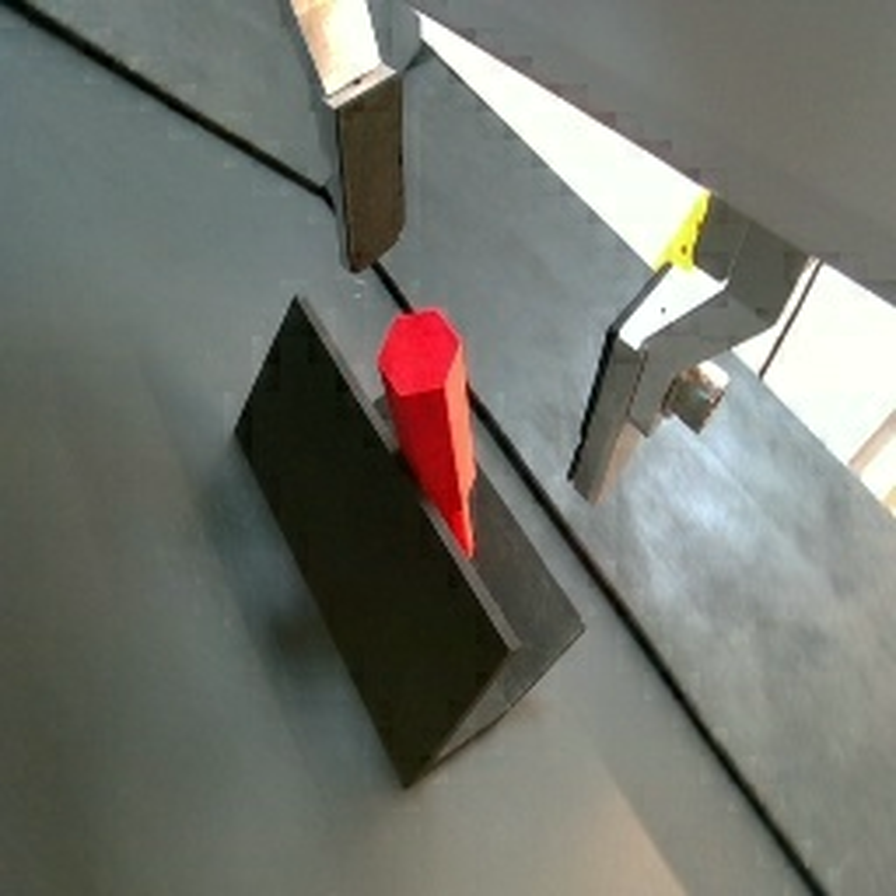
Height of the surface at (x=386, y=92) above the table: 0.110 m
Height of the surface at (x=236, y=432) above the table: 0.000 m
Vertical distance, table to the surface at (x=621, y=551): 0.021 m
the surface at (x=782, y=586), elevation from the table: 0.073 m
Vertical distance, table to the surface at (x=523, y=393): 0.030 m
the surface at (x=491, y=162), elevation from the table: 0.113 m
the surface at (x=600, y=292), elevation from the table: 0.107 m
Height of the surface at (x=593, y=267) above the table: 0.115 m
